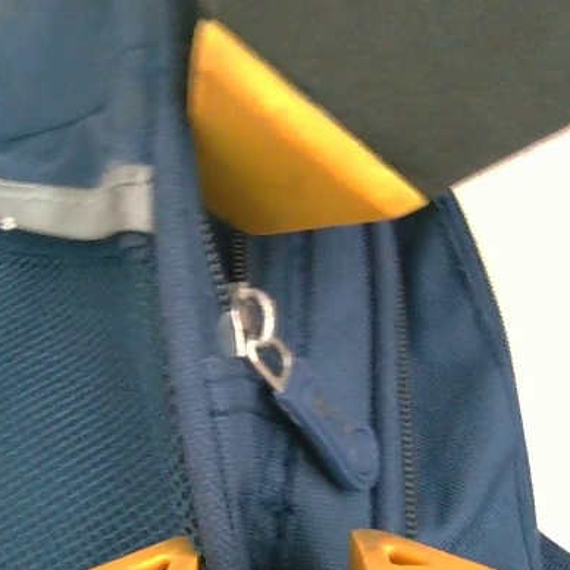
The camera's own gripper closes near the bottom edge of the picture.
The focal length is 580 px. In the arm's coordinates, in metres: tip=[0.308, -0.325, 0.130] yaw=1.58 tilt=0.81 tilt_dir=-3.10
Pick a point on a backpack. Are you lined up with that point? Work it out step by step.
Backpack: pixel (33, 407)
Where the gripper would land, going straight down: (286, 565)
Error right in the picture ≈ -0.057 m
Error up in the picture ≈ 0.033 m
Picture right, in the arm's axes = (cos(yaw), sin(yaw)) = (cos(1.58), sin(1.58)) = (-0.009, 1.000)
Picture up, in the arm's axes = (-sin(yaw), cos(yaw)) = (-1.000, -0.009)
Move = error right × picture right + error up × picture up = -0.057 × (-0.009, 1.000) + 0.033 × (-1.000, -0.009) = (-0.032, -0.057) m
Goal = tip + move = (0.308, -0.325) + (-0.032, -0.057) = (0.276, -0.382) m
Length of the move = √((-0.032)² + (-0.057)²) = 0.065 m
Lined up (within 0.02 m)? 0.065 ≥ 0.02, so no
